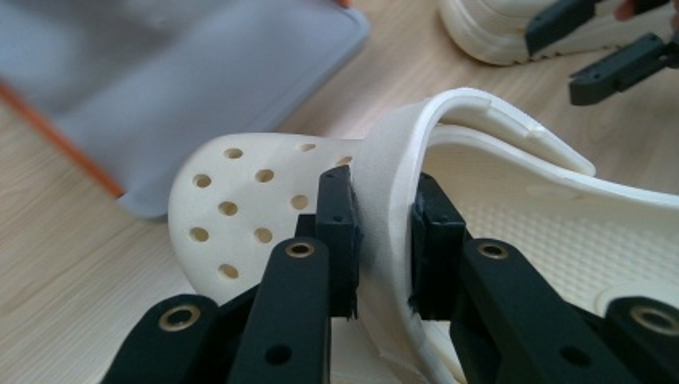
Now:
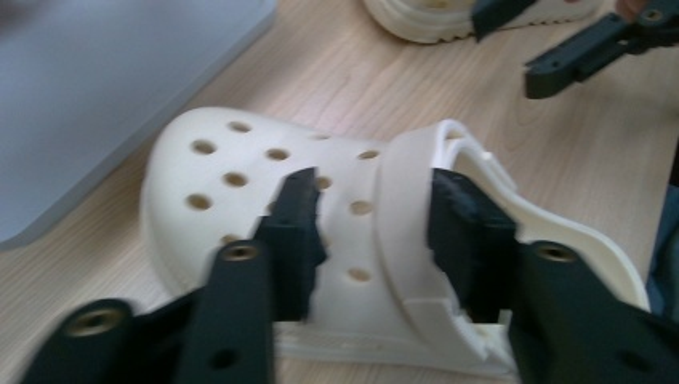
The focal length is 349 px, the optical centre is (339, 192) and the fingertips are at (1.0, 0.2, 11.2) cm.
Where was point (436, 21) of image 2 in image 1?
[512, 45]
